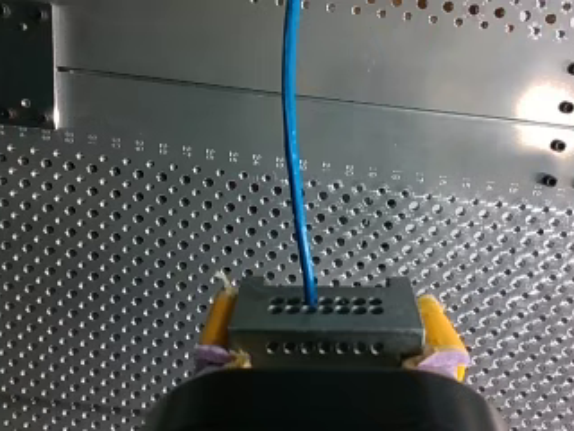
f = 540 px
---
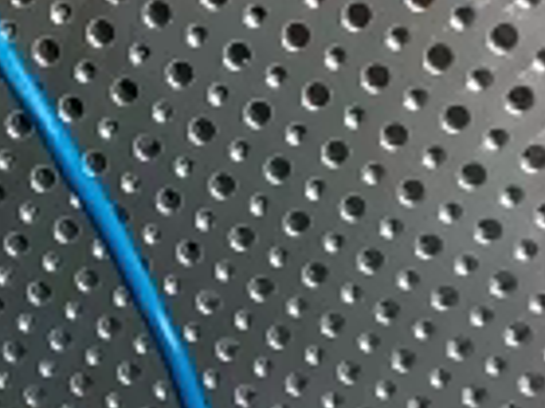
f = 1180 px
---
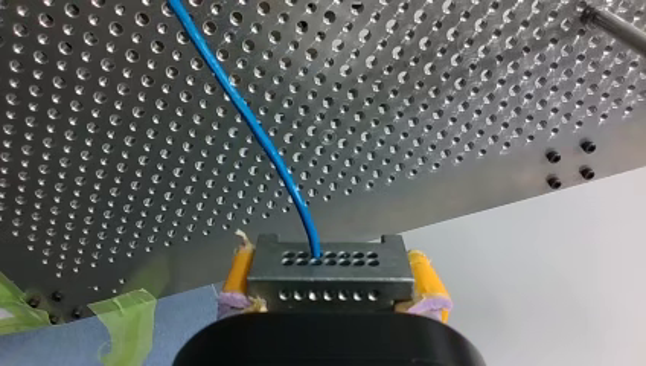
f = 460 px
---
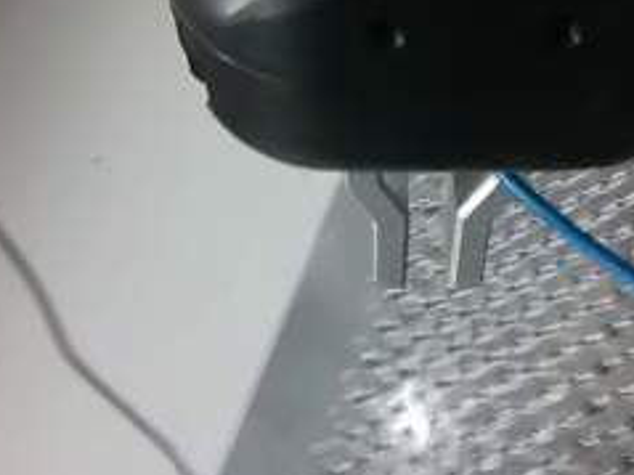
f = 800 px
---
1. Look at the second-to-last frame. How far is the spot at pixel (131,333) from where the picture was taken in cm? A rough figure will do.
50 centimeters.
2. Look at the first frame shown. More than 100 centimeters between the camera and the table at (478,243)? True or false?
False.
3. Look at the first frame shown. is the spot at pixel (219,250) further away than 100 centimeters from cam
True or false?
False.
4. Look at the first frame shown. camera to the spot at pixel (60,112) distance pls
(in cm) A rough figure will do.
47 centimeters.
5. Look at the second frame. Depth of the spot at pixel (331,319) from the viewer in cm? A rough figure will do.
42 centimeters.
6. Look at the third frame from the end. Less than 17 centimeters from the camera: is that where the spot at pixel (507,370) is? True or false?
False.
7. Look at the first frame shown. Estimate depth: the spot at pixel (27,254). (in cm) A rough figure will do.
51 centimeters.
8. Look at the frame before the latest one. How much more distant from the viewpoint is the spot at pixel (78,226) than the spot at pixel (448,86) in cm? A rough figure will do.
7 centimeters.
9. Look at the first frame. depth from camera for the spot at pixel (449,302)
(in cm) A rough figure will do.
48 centimeters.
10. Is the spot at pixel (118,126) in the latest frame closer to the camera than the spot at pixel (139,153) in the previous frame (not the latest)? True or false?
False.
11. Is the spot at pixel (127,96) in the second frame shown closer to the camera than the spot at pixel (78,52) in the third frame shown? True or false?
False.
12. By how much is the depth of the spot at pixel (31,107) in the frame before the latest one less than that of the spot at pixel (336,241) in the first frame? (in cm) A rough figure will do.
13 centimeters.
